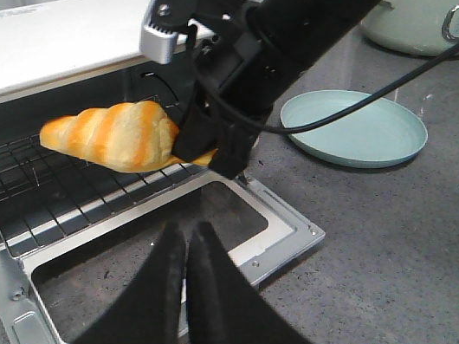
Can you tell how far the bread is from the camera? 0.339 meters
Is the bread left or right of the robot hand? Left
